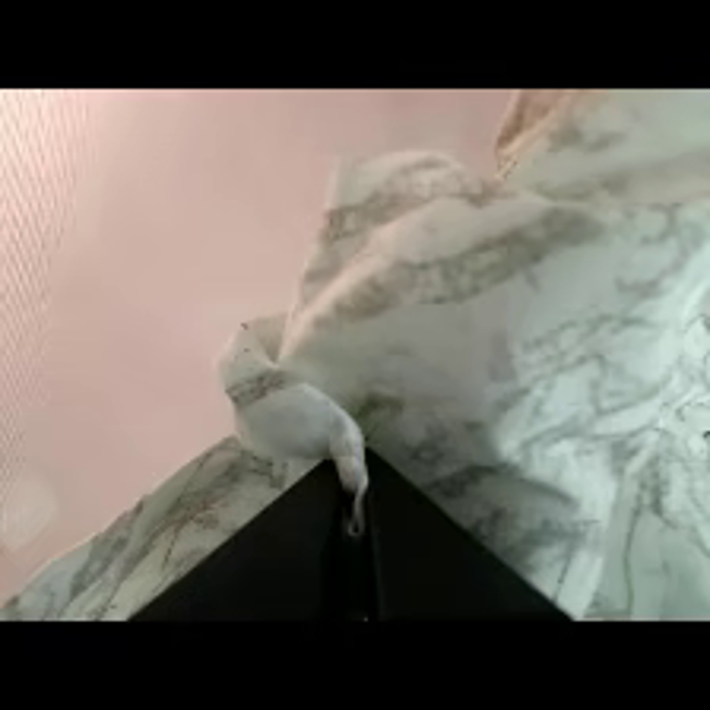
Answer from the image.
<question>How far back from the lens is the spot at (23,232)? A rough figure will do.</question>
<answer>5in</answer>
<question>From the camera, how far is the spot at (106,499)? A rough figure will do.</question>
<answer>7in</answer>
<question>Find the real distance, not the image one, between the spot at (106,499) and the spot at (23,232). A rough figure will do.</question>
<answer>3in</answer>
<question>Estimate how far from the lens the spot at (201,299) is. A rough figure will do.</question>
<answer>7in</answer>
